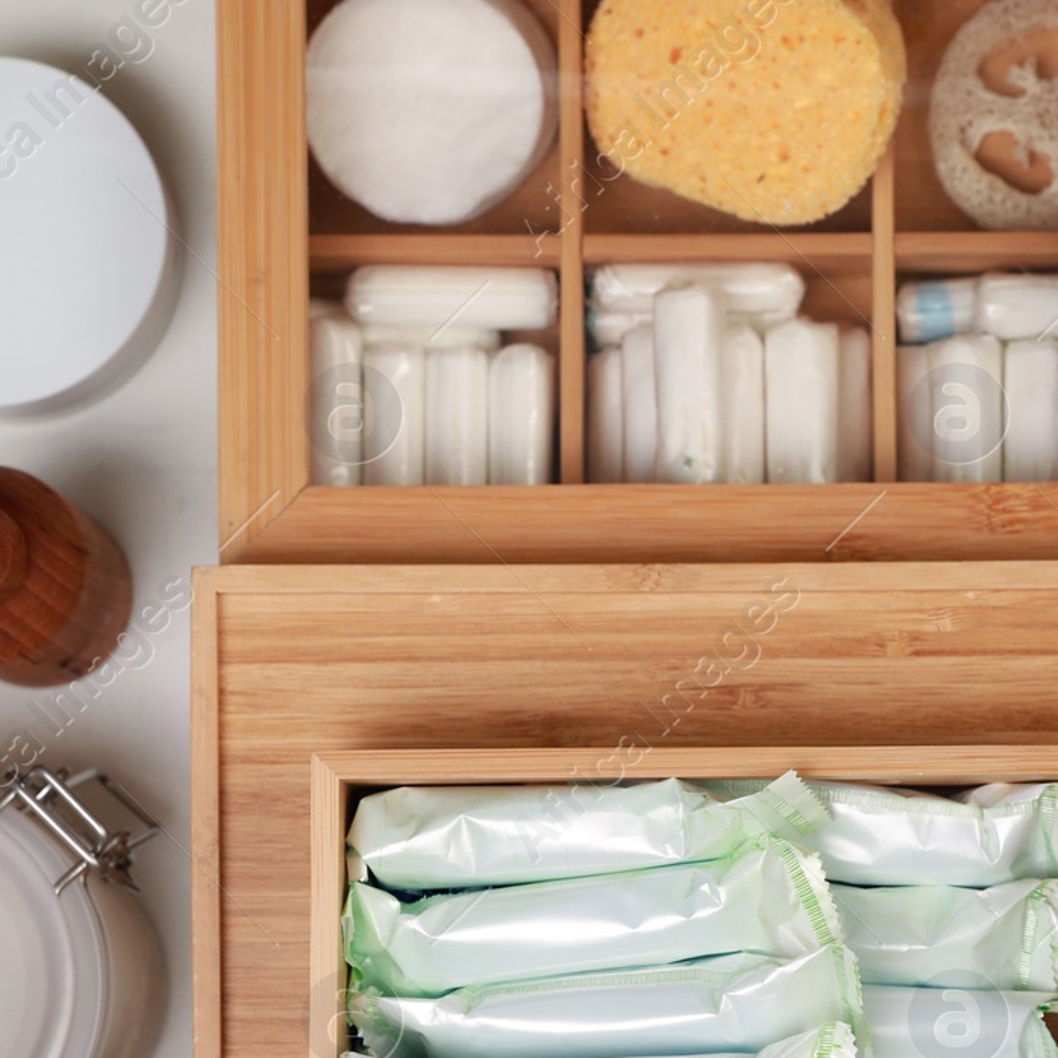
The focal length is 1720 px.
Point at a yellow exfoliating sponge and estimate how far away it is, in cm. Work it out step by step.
Position in the image: (744, 84)
Edges: (584, 58), (898, 111)
Apparent size = √((898 - 584)² + (111 - 58)²) = 318 px
Actual size ≈ 7.3 cm
Depth = focal length × actual size / apparent size = 1720 × 7.3 / 318 = 39.5 cm
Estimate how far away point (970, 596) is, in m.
0.396
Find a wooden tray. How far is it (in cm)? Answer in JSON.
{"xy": [748, 693], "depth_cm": 39.6}
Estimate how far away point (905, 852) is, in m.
0.367
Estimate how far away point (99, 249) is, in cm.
46.4
